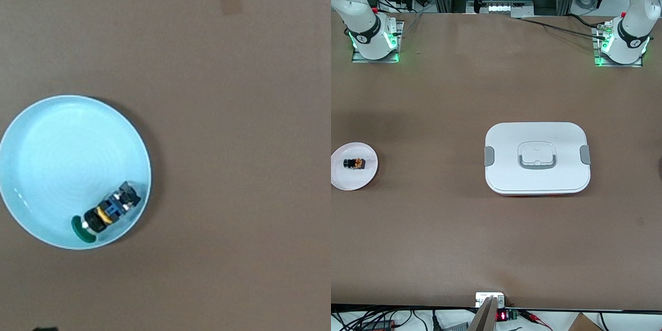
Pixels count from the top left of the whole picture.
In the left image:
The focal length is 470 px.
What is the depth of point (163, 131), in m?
0.553
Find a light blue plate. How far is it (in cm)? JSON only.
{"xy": [58, 160], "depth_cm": 56.3}
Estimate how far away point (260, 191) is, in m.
0.558
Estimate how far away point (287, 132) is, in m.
0.546
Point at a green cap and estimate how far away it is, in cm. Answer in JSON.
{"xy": [104, 214], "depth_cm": 53.1}
